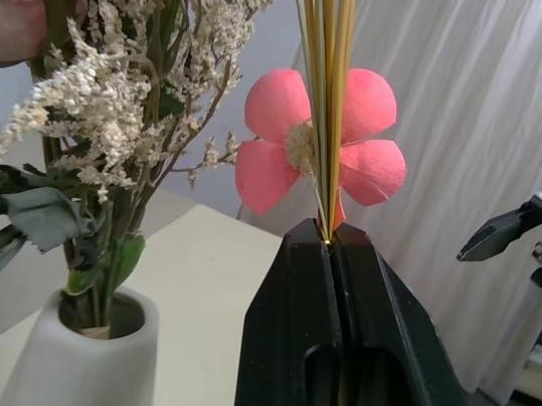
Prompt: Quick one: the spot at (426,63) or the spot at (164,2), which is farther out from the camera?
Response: the spot at (426,63)

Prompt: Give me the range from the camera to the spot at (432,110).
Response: roughly 141.9 cm

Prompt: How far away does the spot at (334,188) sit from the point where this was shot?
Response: roughly 9.3 cm

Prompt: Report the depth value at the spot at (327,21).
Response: roughly 8.2 cm

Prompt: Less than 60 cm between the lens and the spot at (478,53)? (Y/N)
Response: N

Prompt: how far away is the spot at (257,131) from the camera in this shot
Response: roughly 12.0 cm

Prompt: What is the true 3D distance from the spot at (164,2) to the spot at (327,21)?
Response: roughly 6.5 cm

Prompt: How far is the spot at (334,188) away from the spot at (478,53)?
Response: roughly 151.8 cm

